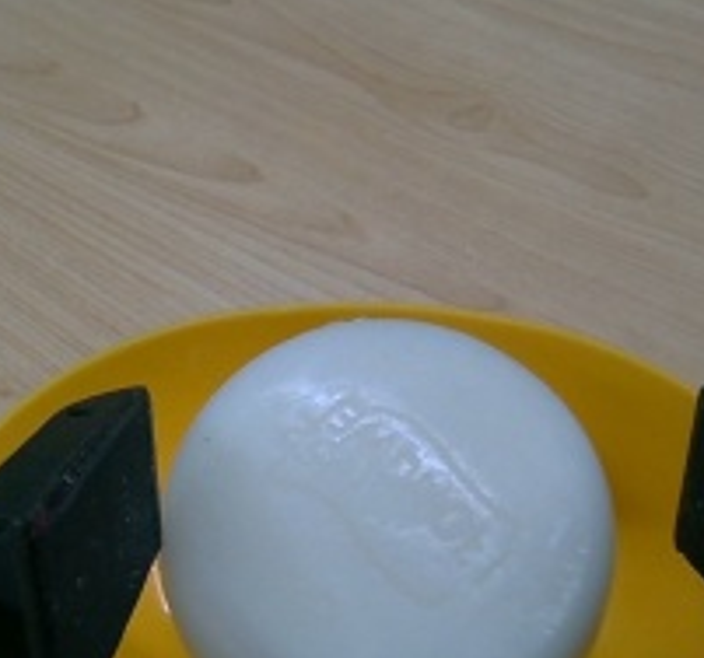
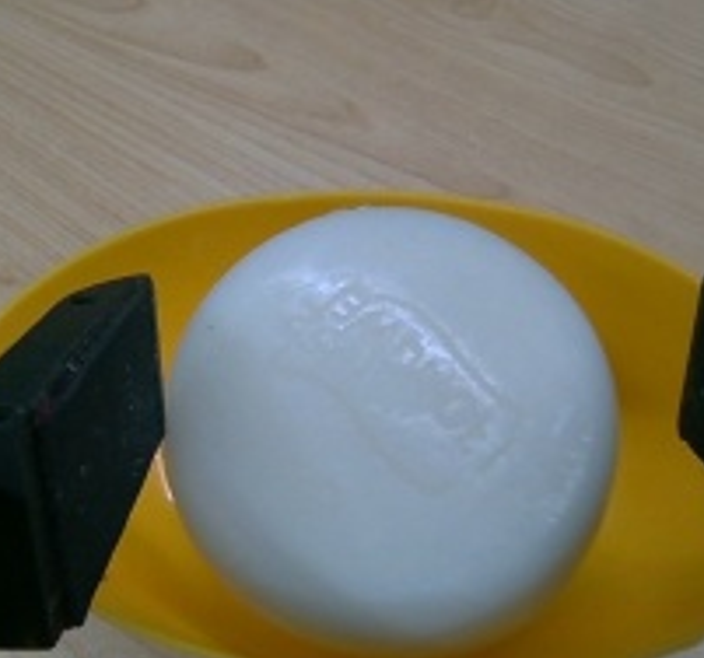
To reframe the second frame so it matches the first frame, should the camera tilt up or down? Up.
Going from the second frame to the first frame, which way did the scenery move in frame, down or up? Down.
